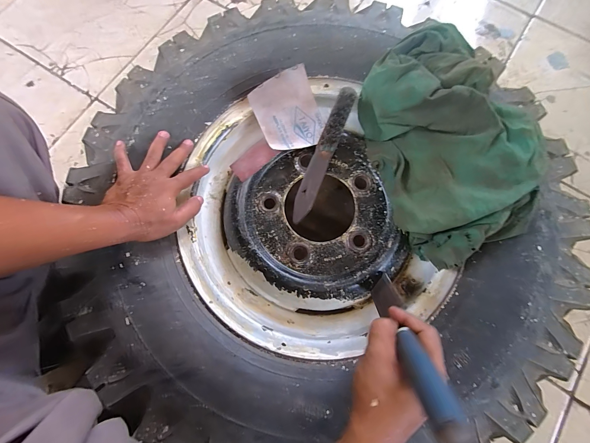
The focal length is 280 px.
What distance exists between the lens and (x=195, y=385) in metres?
0.341

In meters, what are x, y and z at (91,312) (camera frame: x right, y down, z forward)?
(-0.275, 0.123, 0.376)

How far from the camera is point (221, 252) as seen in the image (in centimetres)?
46.2

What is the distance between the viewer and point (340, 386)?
13.85 inches

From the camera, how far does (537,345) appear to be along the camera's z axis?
35.4cm

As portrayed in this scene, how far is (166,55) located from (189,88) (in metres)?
0.098

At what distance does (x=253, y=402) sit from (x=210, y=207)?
29.3 centimetres

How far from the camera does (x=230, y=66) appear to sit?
0.455 metres

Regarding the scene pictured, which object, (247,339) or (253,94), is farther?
(253,94)

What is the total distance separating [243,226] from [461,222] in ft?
1.021

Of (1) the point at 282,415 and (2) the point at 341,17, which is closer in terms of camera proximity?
(1) the point at 282,415

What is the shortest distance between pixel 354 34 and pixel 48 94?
2.458ft

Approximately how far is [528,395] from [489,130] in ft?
1.126

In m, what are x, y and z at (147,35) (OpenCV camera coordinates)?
(-0.389, -0.489, 0.730)

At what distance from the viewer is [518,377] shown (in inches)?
13.63

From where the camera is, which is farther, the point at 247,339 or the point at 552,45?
the point at 552,45

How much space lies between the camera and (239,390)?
34.1 cm

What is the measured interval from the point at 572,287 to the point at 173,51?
70.4 cm

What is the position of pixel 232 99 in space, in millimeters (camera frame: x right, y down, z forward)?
(-104, -205, 465)

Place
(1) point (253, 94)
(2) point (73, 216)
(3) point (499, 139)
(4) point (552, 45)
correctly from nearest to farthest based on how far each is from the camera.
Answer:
(2) point (73, 216) < (3) point (499, 139) < (1) point (253, 94) < (4) point (552, 45)

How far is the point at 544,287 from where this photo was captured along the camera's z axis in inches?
14.47

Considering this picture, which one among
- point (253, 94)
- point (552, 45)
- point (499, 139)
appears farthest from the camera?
point (552, 45)

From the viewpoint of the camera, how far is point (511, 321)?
14.05 inches
